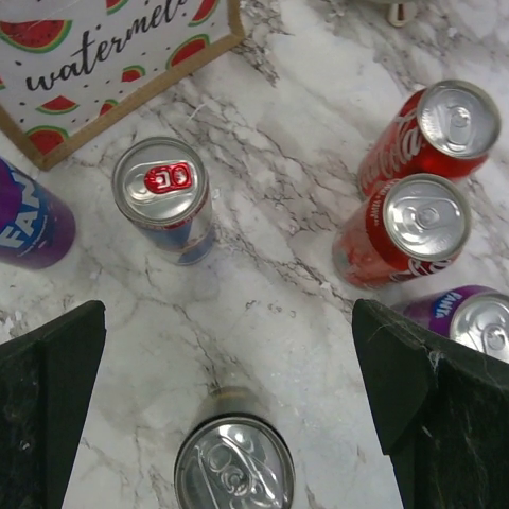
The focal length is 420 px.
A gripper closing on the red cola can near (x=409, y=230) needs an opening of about 62mm.
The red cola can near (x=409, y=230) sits 245mm from the camera.
